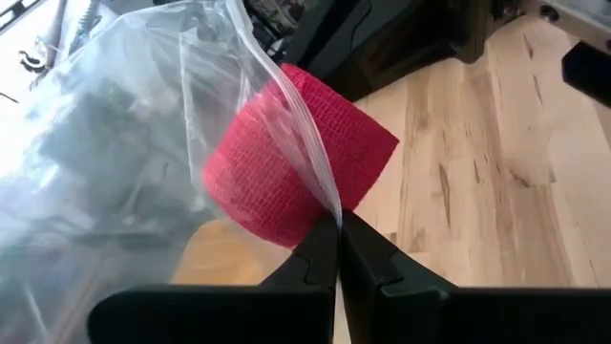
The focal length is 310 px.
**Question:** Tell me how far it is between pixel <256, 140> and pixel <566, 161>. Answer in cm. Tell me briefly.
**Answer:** My estimate is 34.7 cm.

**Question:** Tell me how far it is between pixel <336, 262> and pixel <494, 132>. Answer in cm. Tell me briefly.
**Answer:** My estimate is 39.4 cm.

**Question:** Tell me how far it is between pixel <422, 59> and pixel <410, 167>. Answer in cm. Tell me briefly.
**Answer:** My estimate is 34.6 cm.

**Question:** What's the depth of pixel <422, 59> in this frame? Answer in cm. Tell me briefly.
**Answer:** 12.4 cm or so.

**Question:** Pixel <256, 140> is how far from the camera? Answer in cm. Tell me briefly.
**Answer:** I'd estimate 9.8 cm.

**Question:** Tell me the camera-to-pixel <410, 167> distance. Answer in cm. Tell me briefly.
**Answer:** I'd say 45.3 cm.

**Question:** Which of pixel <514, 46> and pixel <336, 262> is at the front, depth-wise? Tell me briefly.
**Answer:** Pixel <336, 262> sits closer.

